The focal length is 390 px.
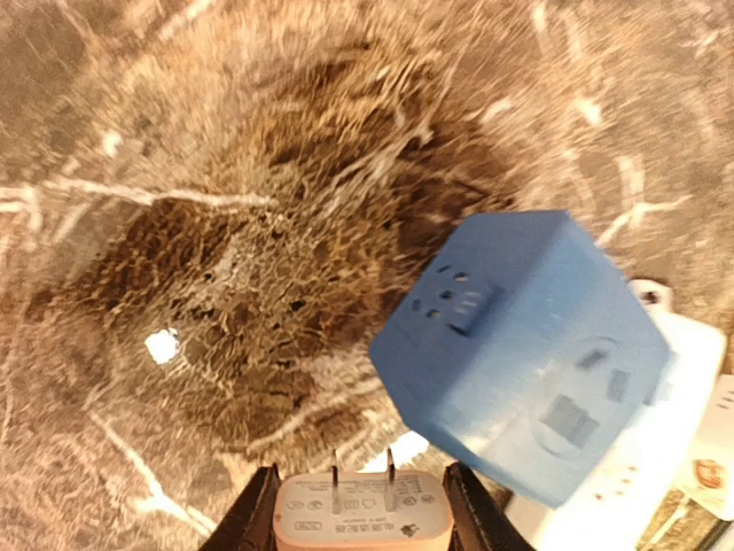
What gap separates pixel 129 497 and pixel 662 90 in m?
0.31

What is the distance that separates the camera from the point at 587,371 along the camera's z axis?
0.258 ft

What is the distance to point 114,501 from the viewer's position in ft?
0.42

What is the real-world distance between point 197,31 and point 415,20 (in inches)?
3.04

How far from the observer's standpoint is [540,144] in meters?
0.13

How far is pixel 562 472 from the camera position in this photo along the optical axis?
3.22 inches

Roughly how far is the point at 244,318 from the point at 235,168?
4.9cm

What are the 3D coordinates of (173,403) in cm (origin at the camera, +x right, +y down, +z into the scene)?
(-6.6, 4.5, 12.6)

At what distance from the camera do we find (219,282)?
0.404 feet

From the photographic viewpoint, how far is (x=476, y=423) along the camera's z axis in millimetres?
76

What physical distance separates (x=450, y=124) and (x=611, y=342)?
0.09m

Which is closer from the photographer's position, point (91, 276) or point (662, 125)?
point (91, 276)

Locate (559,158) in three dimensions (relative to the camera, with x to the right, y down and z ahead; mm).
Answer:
(78, -46, 134)

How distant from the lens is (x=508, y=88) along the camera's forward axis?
12.8cm

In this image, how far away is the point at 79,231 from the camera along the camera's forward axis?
11.3 cm

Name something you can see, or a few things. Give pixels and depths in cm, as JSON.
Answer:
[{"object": "small pink plug", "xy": [362, 526], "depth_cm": 7.3}, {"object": "blue cube adapter", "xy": [522, 355], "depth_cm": 7.6}]
